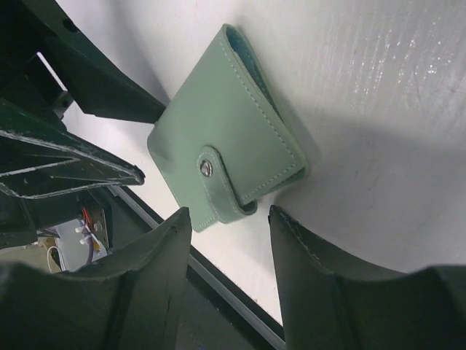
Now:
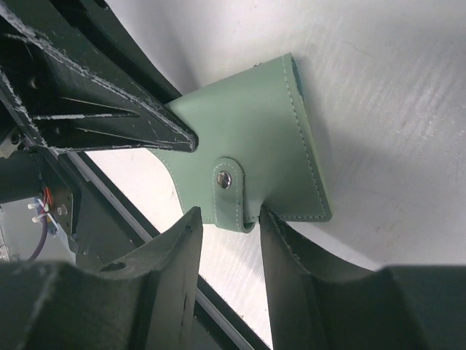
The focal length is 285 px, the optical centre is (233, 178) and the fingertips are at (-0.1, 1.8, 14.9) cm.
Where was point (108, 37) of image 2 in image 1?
[79, 54]
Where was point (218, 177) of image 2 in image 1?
[202, 167]
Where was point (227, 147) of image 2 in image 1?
[202, 136]
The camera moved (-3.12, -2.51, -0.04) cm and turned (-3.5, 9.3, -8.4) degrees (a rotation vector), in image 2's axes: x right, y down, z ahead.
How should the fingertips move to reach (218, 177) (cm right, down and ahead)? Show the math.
In image 1: (202, 167)
Lens distortion: small
Without the rotation = (202, 167) rotated by (3.5, -9.3, 8.4) degrees = (157, 141)
Shift in x = 157 − 218 = -61 px
Pixels from centre = 157 − 233 = -76 px
Depth = (focal length × move right − pixels from centre × move ahead) / shift = (285 × (-3.12) − (-76) × (-0.04)) / (-61) = (-889.2 − 3.04) / (-61) = -892.24 / (-61) = 14.6 cm
Right of the camera = (x − centre x) × depth / focal length = (218 − 233) × 14.6 / 285 = -0.8 cm
Down from the camera = (y − centre y) × depth / focal length = (177 − 178) × 14.6 / 285 = -0.1 cm
From the fingertips = (right, down, depth) − fingertips = (-0.8, -0.1, 14.6) − (-0.1, 1.8, 14.9) = (-0.7, -1.9, -0.3) cm
Between the fingers? maybe
